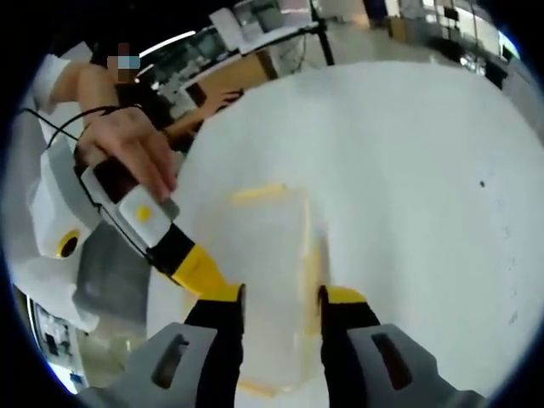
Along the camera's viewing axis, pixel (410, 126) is 9 inches out.
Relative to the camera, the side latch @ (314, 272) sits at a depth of 7 inches.
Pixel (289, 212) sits 9 inches from the camera.
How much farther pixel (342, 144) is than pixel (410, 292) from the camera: 5 inches.
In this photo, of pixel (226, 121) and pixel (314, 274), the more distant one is pixel (226, 121).
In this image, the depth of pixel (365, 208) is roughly 8 inches.
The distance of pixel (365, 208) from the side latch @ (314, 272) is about 4 inches.
